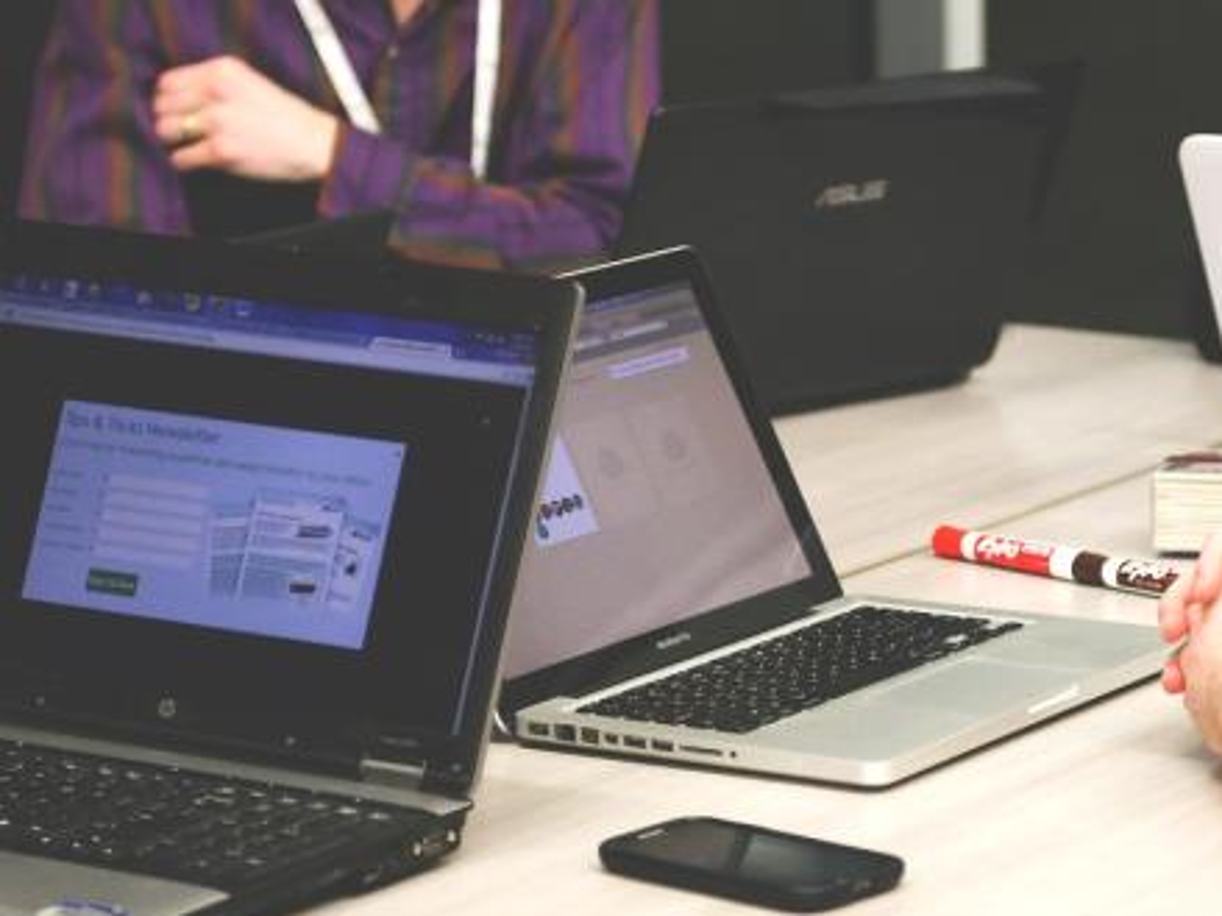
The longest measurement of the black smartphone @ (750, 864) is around 0.13 m.
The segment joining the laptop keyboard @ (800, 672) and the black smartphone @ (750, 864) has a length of 0.27 m.
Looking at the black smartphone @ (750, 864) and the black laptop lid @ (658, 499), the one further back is the black laptop lid.
